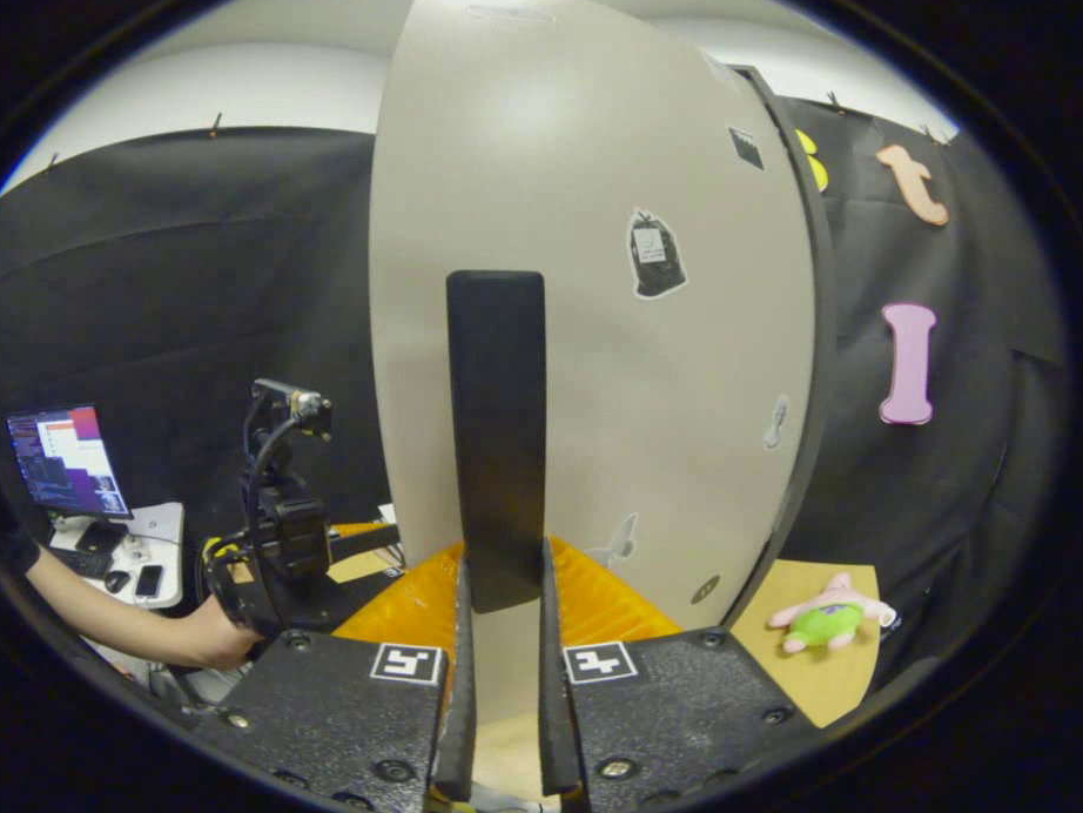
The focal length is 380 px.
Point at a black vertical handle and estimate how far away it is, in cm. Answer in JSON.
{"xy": [496, 300], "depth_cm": 11.4}
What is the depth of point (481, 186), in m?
0.132
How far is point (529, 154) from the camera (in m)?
0.135
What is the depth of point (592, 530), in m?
0.182
